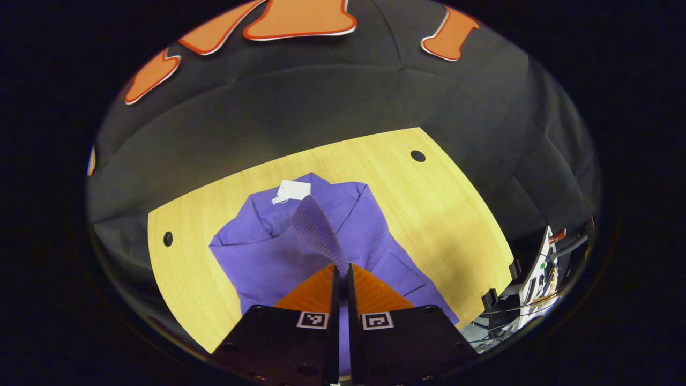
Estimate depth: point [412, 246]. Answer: 374 mm.
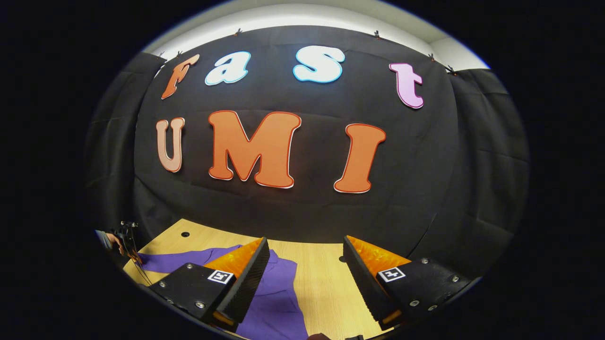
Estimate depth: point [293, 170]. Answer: 518 mm.
